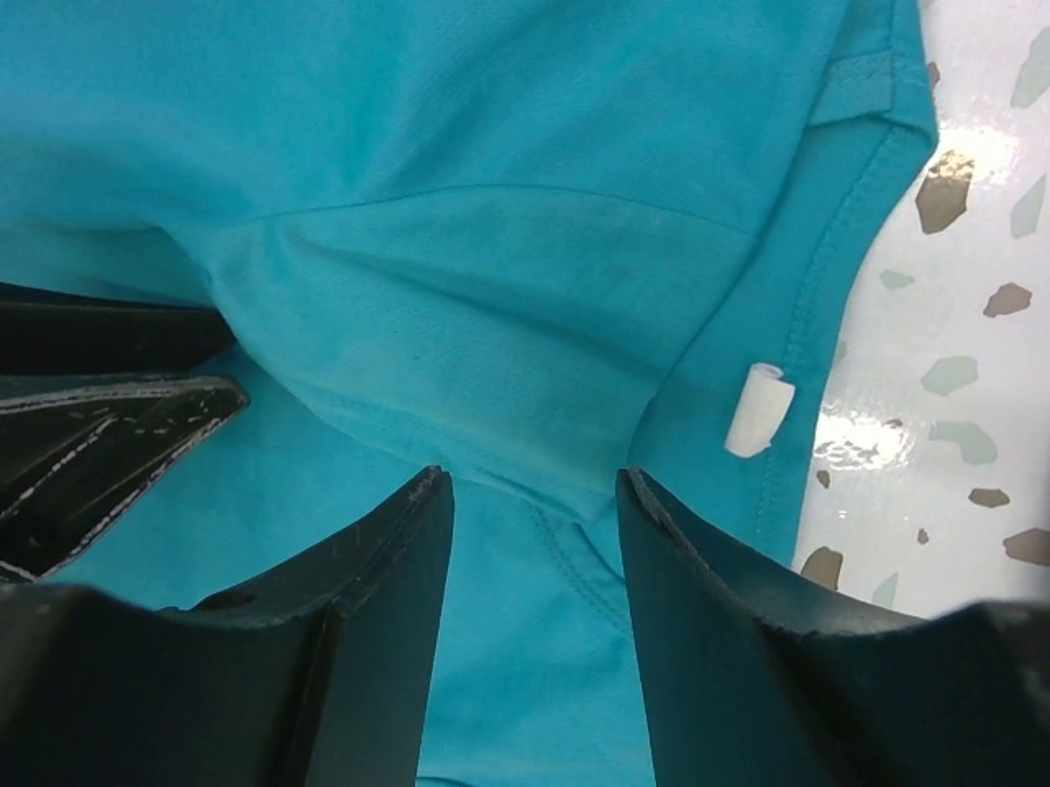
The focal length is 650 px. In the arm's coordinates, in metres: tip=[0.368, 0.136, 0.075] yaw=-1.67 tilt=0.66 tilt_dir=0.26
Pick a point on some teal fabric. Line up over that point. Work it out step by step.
Teal fabric: pixel (501, 241)
Going straight down, the gripper lands at: (575, 422)
Offset right in the image ≈ -0.023 m
Offset up in the image ≈ 0.052 m
Image right, in the arm's axes = (cos(yaw), sin(yaw)) = (cos(-1.67), sin(-1.67)) = (-0.099, -0.995)
Image up, in the arm's axes = (-sin(yaw), cos(yaw)) = (0.995, -0.099)
Move = offset right · image right + offset up · image up = -0.023 · (-0.099, -0.995) + 0.052 · (0.995, -0.099) = (0.054, 0.018) m
Target = tip + move = (0.368, 0.136) + (0.054, 0.018) = (0.422, 0.154) m
Length of the move = √(0.054² + 0.018²) = 0.057 m
Lined up to begin with (within 0.02 m)? 0.057 ≥ 0.02, so no
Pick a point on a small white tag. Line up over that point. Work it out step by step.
Small white tag: pixel (766, 397)
Going straight down, the gripper lands at: (575, 422)
Offset right in the image ≈ 0.054 m
Offset up in the image ≈ 0.009 m
Image right, in the arm's axes = (cos(yaw), sin(yaw)) = (cos(-1.67), sin(-1.67)) = (-0.099, -0.995)
Image up, in the arm's axes = (-sin(yaw), cos(yaw)) = (0.995, -0.099)
Move = offset right · image right + offset up · image up = 0.054 · (-0.099, -0.995) + 0.009 · (0.995, -0.099) = (0.004, -0.055) m
Target = tip + move = (0.368, 0.136) + (0.004, -0.055) = (0.372, 0.081) m
Length of the move = √(0.004² + (-0.055)²) = 0.055 m
Lined up to begin with (within 0.02 m)? 0.055 ≥ 0.02, so no
